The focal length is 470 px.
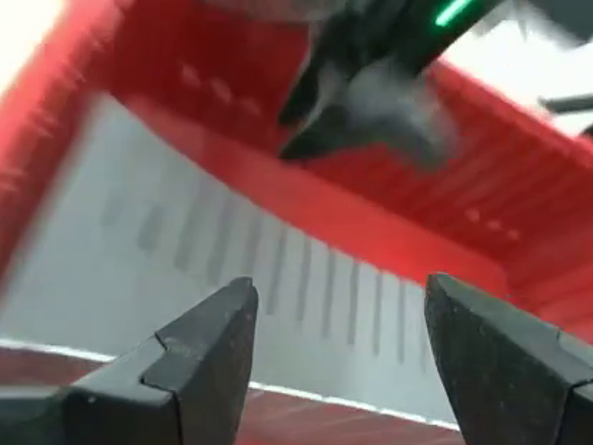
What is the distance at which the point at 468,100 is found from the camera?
32.2 cm

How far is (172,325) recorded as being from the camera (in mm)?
77

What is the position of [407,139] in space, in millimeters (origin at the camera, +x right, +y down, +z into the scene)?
(57, -43, 239)

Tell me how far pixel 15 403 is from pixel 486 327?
0.066m

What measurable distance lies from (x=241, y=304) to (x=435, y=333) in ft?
0.137

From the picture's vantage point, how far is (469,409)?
0.274 feet

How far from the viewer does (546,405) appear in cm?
6.2

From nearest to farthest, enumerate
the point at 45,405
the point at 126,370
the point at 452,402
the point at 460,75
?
1. the point at 45,405
2. the point at 126,370
3. the point at 452,402
4. the point at 460,75

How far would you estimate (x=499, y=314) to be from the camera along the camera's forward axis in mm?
80

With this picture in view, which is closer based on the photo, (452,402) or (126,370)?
(126,370)

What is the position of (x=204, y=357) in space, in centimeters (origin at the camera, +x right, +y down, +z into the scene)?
(-1.3, 1.9, 6.6)

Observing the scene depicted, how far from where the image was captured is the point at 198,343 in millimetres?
70

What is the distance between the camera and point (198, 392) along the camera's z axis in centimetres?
6.3

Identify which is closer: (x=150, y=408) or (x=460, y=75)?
(x=150, y=408)

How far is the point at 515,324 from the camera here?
76mm

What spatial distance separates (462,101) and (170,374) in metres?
0.311

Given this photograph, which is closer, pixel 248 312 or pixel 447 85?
pixel 248 312

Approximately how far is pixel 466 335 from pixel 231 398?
0.043 metres

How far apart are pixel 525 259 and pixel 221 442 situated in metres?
0.417

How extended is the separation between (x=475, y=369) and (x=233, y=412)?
4.3cm

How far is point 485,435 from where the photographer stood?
0.257 ft

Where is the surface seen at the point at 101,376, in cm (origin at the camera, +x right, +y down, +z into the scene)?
(-2.5, 2.0, 6.1)

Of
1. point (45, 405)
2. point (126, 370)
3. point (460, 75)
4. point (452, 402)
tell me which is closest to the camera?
point (45, 405)
